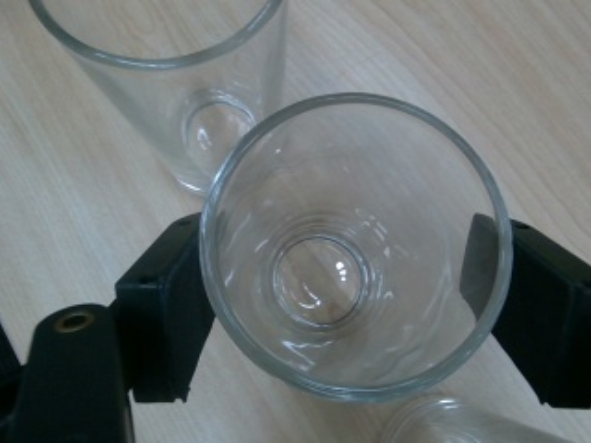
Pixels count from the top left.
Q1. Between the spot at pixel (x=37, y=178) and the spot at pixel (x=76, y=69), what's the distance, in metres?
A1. 0.061 metres

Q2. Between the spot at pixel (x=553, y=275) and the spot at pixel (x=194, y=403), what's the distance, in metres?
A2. 0.152 metres

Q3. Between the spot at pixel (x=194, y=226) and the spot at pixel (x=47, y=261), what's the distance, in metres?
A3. 0.133 metres

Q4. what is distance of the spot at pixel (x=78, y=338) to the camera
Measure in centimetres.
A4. 6.4 centimetres

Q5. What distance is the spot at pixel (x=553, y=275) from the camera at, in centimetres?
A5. 7.4 centimetres

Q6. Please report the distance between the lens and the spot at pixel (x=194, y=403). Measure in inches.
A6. 6.8 inches

